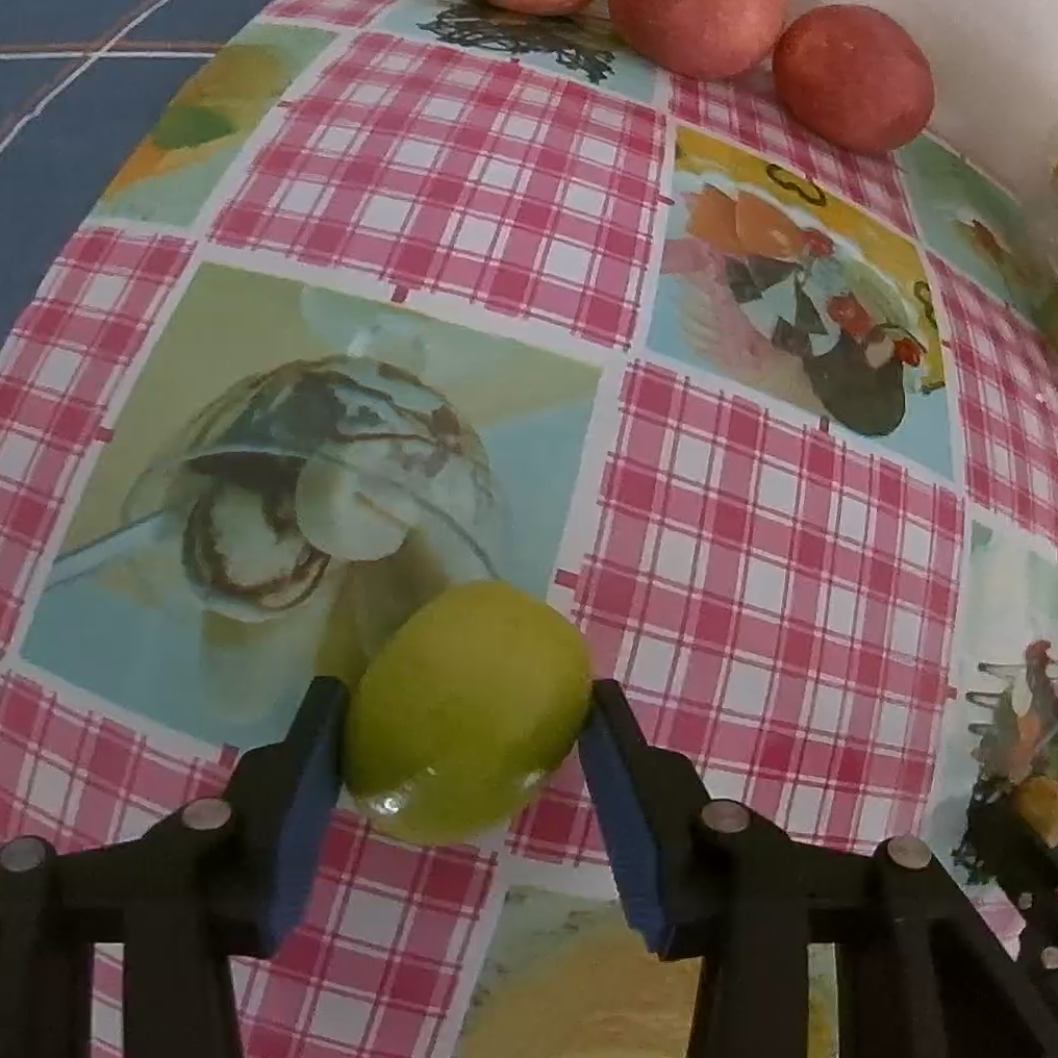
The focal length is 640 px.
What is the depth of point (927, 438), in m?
0.156
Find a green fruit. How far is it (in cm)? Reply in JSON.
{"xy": [469, 709], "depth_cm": 9.7}
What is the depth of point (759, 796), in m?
0.126
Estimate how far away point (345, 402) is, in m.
0.143
